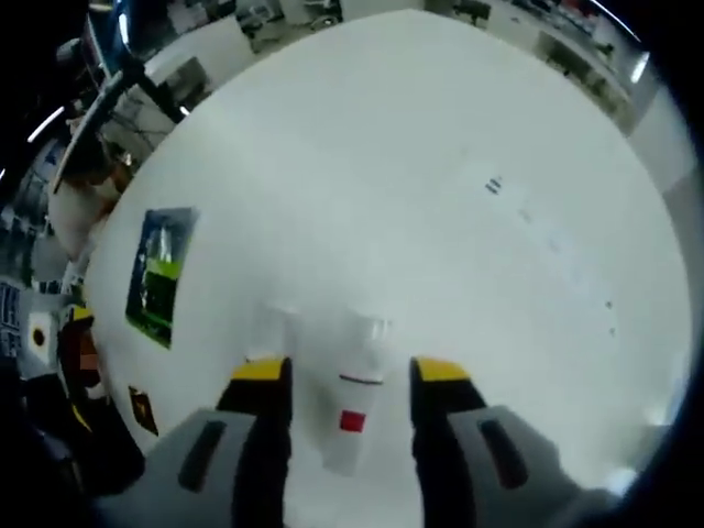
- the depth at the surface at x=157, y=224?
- 0.240 metres
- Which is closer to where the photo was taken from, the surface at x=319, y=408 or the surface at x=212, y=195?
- The surface at x=319, y=408
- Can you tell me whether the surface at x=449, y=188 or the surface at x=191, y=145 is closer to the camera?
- The surface at x=449, y=188
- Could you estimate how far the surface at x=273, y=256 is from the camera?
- 0.205 metres
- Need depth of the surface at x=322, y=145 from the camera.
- 0.230 metres
